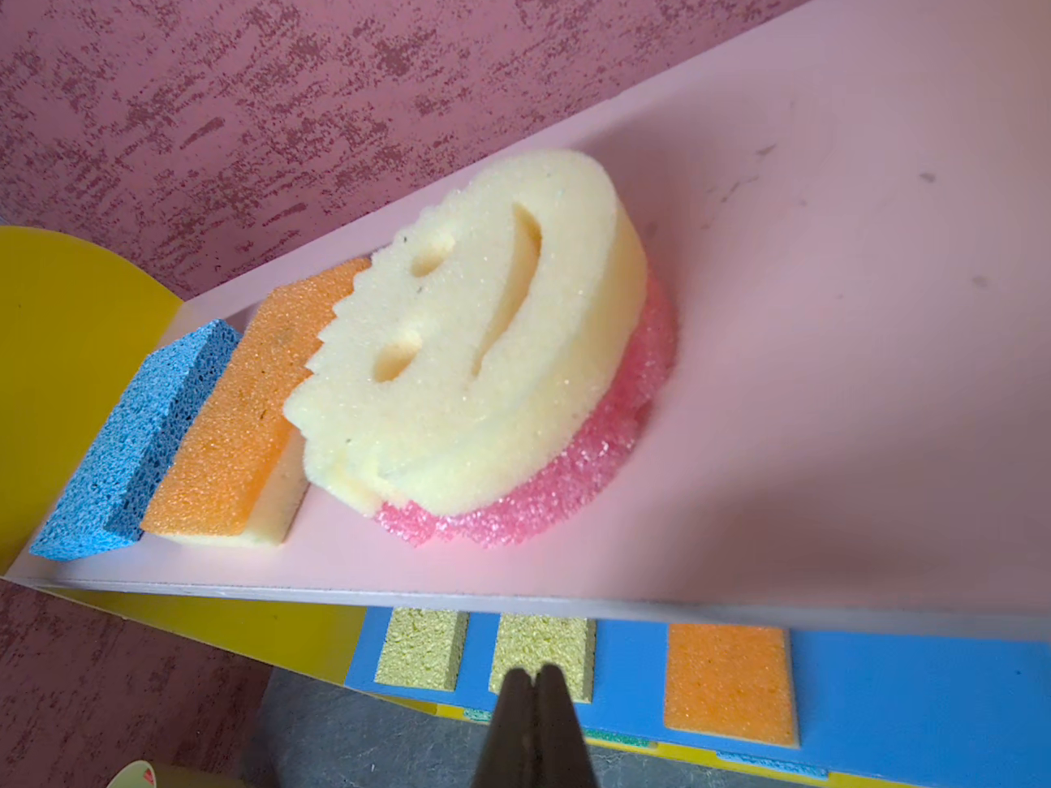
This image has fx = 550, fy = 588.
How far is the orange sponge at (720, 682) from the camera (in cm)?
29.9
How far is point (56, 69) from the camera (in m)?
0.440
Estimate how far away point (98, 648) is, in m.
0.652
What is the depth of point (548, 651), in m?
0.386
